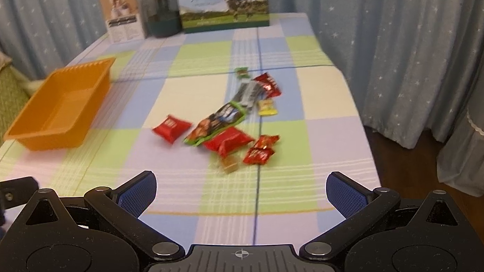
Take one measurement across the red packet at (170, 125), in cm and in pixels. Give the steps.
Physical span ~ 3.8 cm
Endpoints: (165, 119), (180, 136)
Apparent span = sqrt((180 - 165)**2 + (136 - 119)**2) = 23 px
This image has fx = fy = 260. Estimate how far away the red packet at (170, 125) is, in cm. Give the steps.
Distance from the camera = focal length * physical span / apparent span = 260 * 3.8 / 23 = 43.0 cm
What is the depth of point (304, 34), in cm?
69.8
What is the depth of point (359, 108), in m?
1.271
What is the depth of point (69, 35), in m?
1.016
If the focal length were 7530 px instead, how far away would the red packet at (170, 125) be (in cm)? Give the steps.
Distance from the camera = focal length * physical span / apparent span = 7530 * 3.8 / 23 = 1244.1 cm
